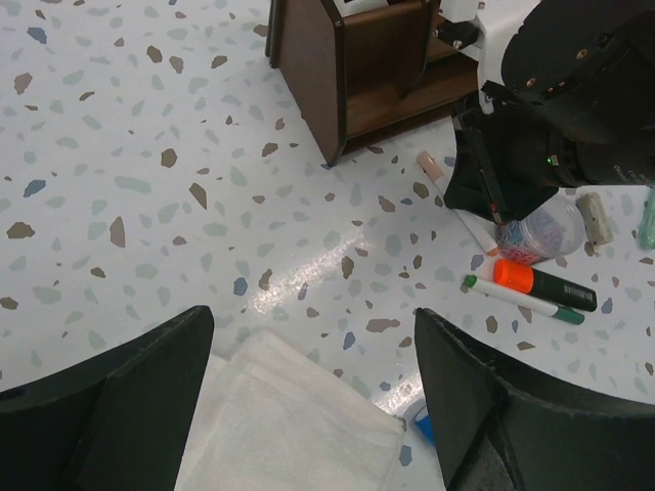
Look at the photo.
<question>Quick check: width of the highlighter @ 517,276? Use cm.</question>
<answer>2.6 cm.</answer>
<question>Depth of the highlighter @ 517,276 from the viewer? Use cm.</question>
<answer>37.3 cm.</answer>
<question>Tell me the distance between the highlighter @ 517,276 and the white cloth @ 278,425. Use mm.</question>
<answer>250 mm.</answer>
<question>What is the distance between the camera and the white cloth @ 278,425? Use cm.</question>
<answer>28.8 cm.</answer>
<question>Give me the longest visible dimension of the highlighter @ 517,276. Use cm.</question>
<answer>10.7 cm.</answer>
